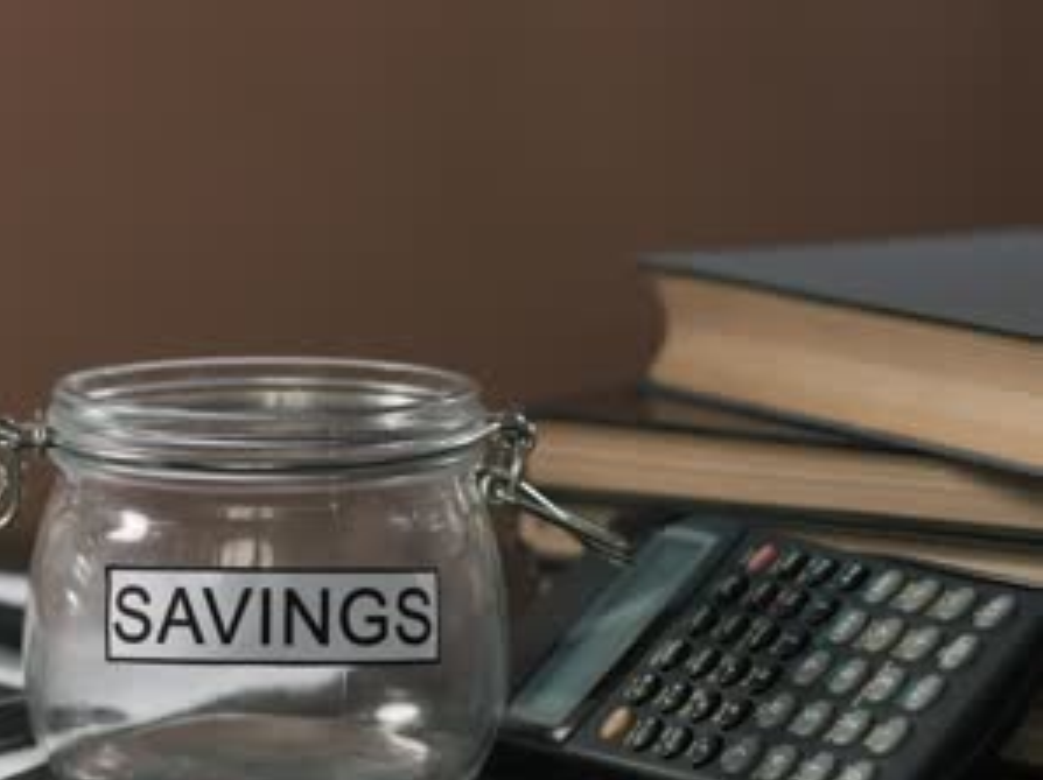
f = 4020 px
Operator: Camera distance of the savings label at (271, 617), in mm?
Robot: 832mm
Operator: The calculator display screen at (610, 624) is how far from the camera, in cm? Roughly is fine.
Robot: 90cm
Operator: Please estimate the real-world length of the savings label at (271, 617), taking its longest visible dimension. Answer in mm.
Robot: 69mm
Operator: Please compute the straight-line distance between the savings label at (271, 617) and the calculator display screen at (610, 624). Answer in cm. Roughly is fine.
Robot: 10cm
